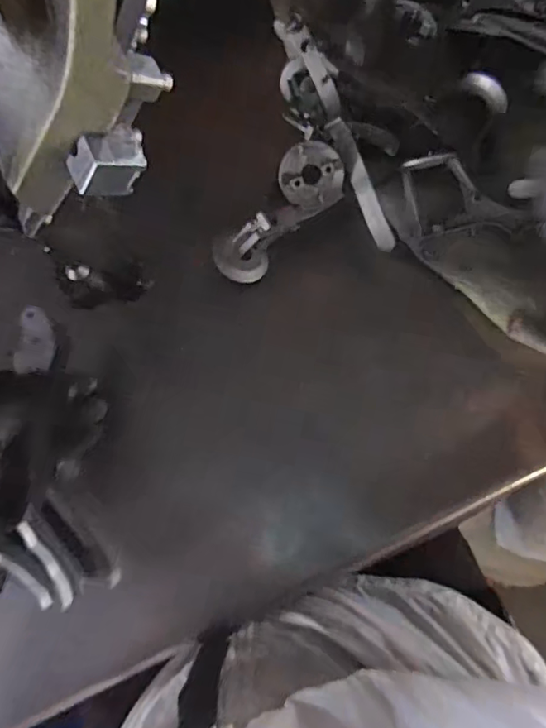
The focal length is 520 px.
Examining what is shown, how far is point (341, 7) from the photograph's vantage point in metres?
0.417

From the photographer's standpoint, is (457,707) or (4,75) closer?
(4,75)

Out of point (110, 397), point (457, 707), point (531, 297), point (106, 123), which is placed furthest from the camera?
point (110, 397)

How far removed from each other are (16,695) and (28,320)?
0.277 meters

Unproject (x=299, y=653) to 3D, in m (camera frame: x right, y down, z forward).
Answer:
(0.019, 0.179, 0.336)

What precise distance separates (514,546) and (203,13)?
0.739 metres

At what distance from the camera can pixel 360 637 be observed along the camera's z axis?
1.157 feet

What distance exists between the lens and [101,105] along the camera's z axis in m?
0.183

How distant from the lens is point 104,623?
43.2 cm

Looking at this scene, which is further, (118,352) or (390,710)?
(118,352)

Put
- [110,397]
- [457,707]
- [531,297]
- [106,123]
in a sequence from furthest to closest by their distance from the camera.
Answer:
[110,397]
[531,297]
[457,707]
[106,123]

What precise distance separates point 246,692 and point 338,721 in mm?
77

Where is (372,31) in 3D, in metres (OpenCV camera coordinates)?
(0.083, -0.274, 0.407)

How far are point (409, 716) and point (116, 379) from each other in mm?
319

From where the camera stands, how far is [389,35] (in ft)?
1.323

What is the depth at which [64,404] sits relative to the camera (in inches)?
13.71

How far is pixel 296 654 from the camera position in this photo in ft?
1.098

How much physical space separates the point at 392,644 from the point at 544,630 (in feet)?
3.419

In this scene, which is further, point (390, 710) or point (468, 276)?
point (468, 276)

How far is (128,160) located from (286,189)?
0.544 ft

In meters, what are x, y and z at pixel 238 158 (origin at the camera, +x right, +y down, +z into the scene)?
(-0.032, -0.212, 0.532)

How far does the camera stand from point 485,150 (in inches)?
15.86

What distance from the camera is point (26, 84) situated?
0.192 meters
